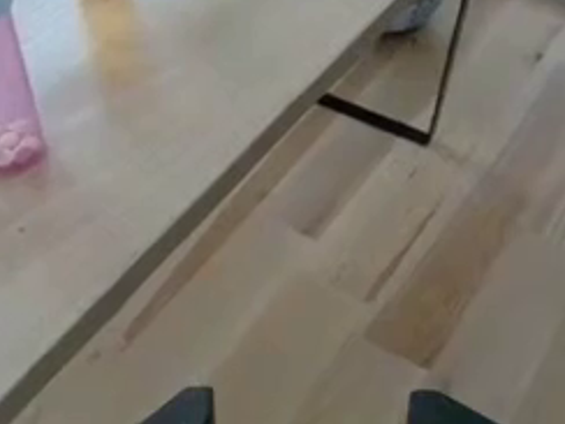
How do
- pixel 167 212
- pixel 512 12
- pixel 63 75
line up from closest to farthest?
pixel 167 212
pixel 63 75
pixel 512 12

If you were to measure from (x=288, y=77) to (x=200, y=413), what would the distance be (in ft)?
0.682

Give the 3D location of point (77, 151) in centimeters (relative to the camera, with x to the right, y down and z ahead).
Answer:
(-6.9, -2.0, 25.4)

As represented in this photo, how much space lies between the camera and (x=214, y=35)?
0.304 metres

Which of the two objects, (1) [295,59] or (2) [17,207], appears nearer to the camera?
(2) [17,207]

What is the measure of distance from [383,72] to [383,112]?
1.67 inches

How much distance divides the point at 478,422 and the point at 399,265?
326 millimetres

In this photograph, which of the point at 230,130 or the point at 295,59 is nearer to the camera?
the point at 230,130

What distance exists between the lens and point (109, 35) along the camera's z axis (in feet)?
0.991

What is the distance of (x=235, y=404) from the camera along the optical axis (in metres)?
0.351

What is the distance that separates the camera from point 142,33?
30.4 cm

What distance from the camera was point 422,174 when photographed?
46.7 centimetres

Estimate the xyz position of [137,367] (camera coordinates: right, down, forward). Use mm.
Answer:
(-72, 77, 364)

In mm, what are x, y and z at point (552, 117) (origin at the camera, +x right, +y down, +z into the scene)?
(176, -61, 508)

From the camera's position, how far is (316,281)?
40.5cm

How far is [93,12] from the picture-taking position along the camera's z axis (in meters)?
0.314

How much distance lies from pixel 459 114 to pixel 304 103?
9.78 inches

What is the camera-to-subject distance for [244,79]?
0.284 metres

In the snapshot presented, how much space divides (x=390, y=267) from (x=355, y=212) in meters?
0.046

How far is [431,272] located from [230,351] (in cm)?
12.0

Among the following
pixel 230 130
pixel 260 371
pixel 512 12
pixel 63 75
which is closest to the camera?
pixel 230 130

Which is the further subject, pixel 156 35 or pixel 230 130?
pixel 156 35

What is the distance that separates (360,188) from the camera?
45.6 cm
